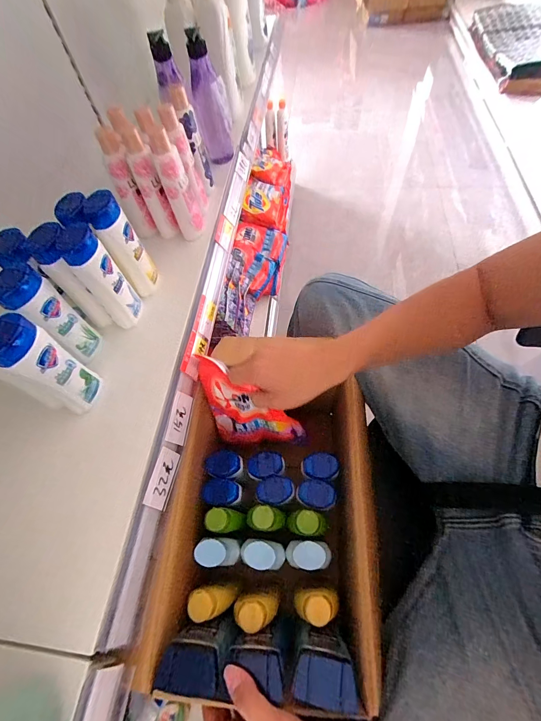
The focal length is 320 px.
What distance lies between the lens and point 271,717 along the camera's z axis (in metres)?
0.304

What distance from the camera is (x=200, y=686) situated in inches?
12.82

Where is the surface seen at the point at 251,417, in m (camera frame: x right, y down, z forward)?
(-0.030, 0.090, 0.500)

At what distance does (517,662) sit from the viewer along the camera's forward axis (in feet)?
1.026

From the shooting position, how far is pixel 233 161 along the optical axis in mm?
700

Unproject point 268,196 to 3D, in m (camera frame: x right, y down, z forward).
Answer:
(-0.006, -0.603, 1.171)

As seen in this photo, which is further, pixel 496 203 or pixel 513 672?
pixel 496 203

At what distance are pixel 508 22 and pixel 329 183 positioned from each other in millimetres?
1110

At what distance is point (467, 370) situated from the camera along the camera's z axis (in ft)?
1.487

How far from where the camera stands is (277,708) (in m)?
0.309

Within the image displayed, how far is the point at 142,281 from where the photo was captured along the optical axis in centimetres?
50.3

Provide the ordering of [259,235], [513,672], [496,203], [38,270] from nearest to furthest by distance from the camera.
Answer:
[513,672] → [38,270] → [259,235] → [496,203]

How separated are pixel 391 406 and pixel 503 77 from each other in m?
1.820

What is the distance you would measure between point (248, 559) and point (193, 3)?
1018 millimetres

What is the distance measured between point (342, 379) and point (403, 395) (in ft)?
0.474

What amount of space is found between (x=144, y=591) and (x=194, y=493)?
4.83 inches

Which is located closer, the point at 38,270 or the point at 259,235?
the point at 38,270

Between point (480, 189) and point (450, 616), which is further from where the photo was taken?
point (480, 189)

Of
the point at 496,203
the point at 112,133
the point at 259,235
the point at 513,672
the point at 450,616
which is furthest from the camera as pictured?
the point at 496,203

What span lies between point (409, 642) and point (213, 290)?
1.768 ft

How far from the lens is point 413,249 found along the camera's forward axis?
1411mm

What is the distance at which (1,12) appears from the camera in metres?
0.557

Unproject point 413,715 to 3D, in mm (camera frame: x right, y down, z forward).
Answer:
(143, 356, 318)
